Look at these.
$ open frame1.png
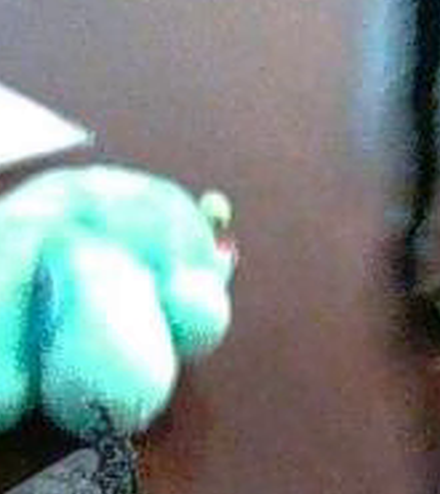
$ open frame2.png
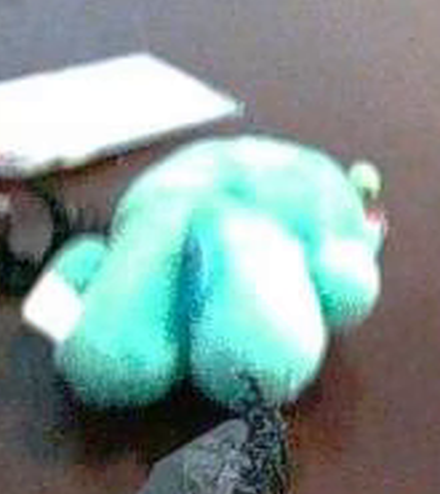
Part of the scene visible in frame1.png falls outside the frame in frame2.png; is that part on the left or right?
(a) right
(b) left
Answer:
a
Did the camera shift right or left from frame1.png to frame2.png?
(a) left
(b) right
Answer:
a
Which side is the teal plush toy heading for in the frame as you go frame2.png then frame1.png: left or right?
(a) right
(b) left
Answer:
b
